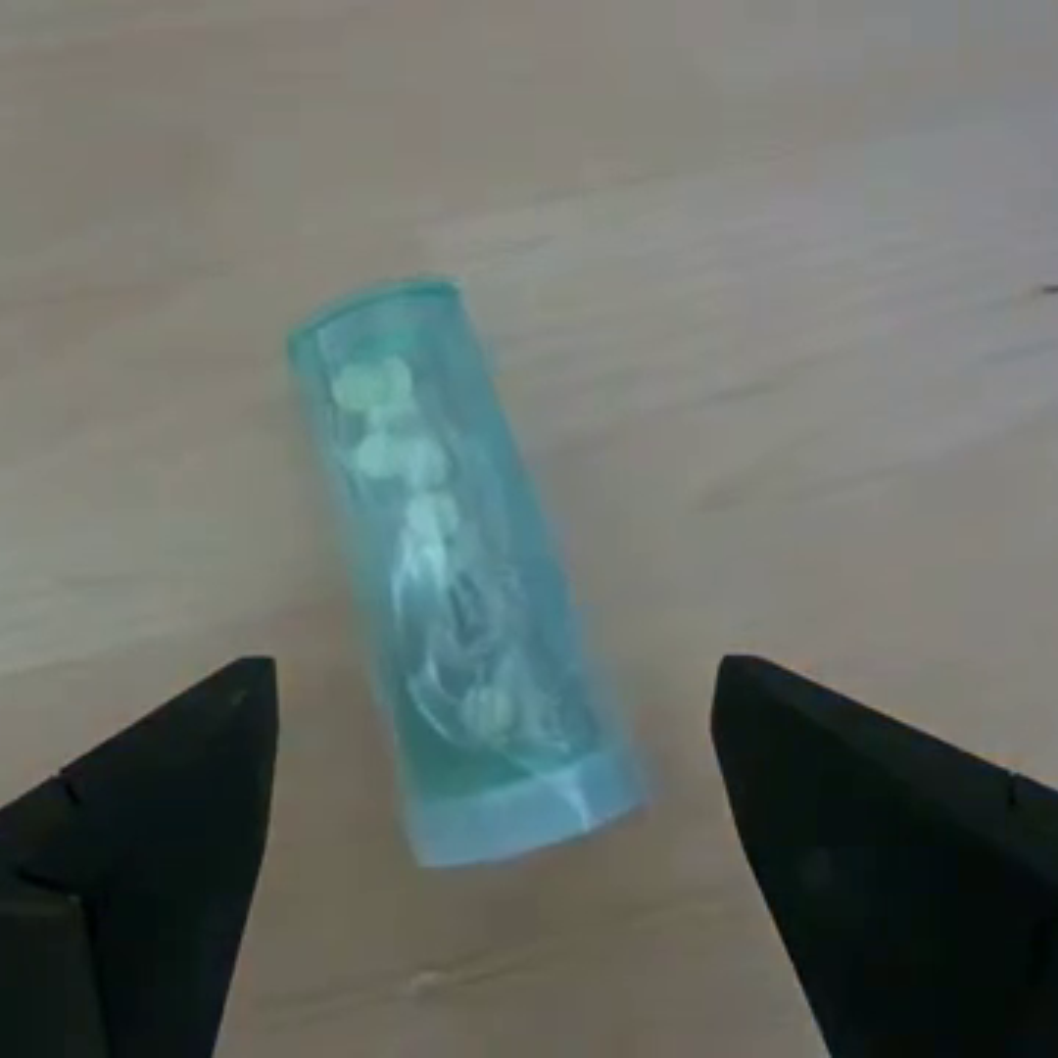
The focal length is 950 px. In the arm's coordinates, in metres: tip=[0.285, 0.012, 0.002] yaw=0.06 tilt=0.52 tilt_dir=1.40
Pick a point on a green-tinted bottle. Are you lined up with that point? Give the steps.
Green-tinted bottle: pixel (462, 574)
Where the gripper would land: (486, 703)
Error right in the image: about -0.003 m
Error up in the image: about 0.015 m
Image right, in the arm's axes = (cos(yaw), sin(yaw)) = (cos(0.06), sin(0.06)) = (0.998, 0.060)
Image up, in the arm's axes = (-sin(yaw), cos(yaw)) = (-0.060, 0.998)
Move = error right * image right + error up * image up = -0.003 * (0.998, 0.060) + 0.015 * (-0.060, 0.998) = (-0.004, 0.015) m
New position = tip + move = (0.285, 0.012) + (-0.004, 0.015) = (0.281, 0.027) m
Length of the move = sqrt((-0.004)^2 + 0.015^2) = 0.016 m
Lined up (within 0.02 m)? 0.016 < 0.02, so yes
